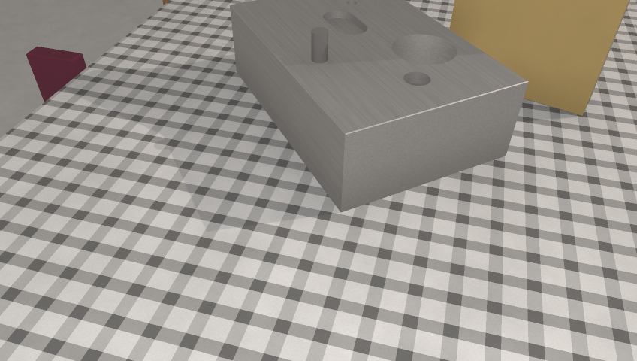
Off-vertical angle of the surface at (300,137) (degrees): 0 deg
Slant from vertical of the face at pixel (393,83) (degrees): 90 deg
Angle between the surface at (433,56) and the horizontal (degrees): 90 deg
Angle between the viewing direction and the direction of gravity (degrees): 49 deg
